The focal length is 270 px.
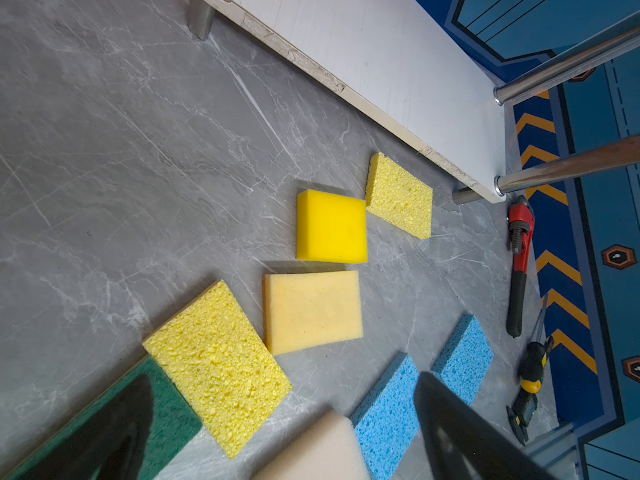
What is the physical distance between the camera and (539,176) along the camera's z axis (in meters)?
0.410

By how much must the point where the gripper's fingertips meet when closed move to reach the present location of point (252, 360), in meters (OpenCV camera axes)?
(-0.049, 0.051, 0.140)

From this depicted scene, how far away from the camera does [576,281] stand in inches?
25.52

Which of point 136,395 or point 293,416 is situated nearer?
point 136,395

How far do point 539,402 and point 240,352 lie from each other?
2.012 feet

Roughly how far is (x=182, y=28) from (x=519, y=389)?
721 mm

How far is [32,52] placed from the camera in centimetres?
17.9

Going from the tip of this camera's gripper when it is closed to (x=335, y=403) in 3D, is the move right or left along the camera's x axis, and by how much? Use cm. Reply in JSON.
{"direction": "right", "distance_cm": 2.7}

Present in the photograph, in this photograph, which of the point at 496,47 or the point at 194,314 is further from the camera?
the point at 496,47

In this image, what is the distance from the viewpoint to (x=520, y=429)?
1.646 ft

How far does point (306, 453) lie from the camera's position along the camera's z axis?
0.830ft

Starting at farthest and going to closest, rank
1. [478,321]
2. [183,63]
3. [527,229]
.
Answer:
[527,229] > [478,321] > [183,63]

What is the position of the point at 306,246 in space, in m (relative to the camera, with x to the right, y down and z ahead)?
(-0.016, 0.007, 0.286)

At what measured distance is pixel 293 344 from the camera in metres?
0.257

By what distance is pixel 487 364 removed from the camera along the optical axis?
0.455 meters

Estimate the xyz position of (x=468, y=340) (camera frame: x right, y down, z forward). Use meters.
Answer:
(0.216, 0.139, 0.434)

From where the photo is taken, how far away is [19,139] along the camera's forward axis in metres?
0.169

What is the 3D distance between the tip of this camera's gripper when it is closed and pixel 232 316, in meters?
0.149

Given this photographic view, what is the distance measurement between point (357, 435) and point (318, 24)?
0.402m

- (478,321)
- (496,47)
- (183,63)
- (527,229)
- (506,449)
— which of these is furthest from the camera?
(496,47)

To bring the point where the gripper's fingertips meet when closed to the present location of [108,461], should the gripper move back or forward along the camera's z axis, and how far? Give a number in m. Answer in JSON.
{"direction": "back", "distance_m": 0.028}

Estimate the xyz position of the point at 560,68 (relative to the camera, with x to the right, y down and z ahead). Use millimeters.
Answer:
(341, -232, 433)

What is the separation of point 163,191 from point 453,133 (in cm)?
37.5

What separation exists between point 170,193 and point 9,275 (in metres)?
0.121

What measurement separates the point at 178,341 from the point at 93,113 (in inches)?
7.45

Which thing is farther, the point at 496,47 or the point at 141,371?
the point at 496,47

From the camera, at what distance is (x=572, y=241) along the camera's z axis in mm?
659
